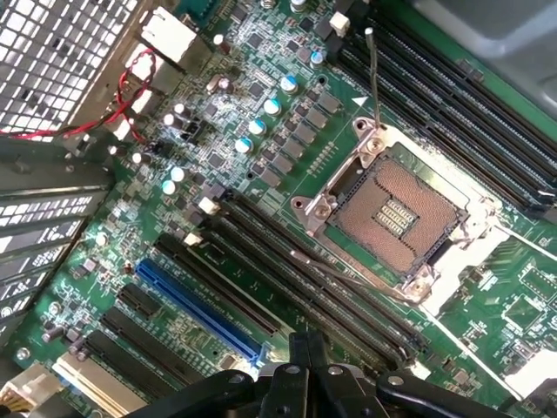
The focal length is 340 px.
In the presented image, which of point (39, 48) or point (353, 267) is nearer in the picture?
point (39, 48)

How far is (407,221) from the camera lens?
0.195 metres

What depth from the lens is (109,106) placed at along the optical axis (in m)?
0.186

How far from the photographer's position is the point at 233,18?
7.50 inches

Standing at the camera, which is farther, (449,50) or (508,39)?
(449,50)

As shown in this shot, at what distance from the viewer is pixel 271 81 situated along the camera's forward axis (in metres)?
0.193

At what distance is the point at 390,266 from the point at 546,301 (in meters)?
0.091

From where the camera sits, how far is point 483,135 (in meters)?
0.185

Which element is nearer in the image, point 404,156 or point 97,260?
point 404,156

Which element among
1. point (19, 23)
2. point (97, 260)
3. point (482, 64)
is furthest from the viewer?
point (97, 260)

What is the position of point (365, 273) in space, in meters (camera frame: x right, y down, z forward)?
(0.051, 0.035, 0.200)

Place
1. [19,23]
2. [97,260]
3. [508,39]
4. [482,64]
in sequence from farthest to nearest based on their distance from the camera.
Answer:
[97,260], [482,64], [508,39], [19,23]

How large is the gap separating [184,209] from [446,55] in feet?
0.554

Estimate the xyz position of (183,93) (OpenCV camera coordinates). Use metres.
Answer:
(-0.055, -0.069, 0.198)

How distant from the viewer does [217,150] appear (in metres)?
0.200

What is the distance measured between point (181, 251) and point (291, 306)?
0.073 meters

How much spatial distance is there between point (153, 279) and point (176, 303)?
20mm

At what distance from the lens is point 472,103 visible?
0.588ft

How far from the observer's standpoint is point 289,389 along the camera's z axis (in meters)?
0.093

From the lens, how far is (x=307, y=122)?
193 millimetres

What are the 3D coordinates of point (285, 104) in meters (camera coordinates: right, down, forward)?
(0.004, -0.061, 0.194)

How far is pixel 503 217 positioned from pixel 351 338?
0.111 metres

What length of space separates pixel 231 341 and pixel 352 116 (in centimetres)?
14.9
